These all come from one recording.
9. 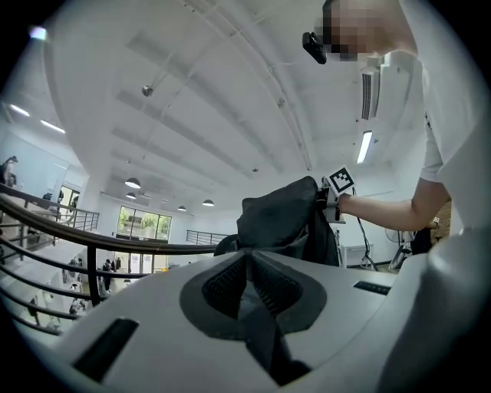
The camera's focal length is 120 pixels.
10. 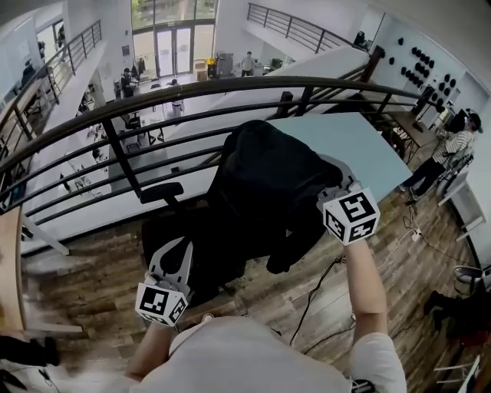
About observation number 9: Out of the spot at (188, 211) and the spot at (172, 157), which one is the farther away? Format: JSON {"result": "spot at (188, 211)"}
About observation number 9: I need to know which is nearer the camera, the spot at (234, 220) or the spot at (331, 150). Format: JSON {"result": "spot at (331, 150)"}
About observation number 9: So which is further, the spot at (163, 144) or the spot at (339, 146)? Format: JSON {"result": "spot at (163, 144)"}
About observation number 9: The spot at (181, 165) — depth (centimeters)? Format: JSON {"result_cm": 420}
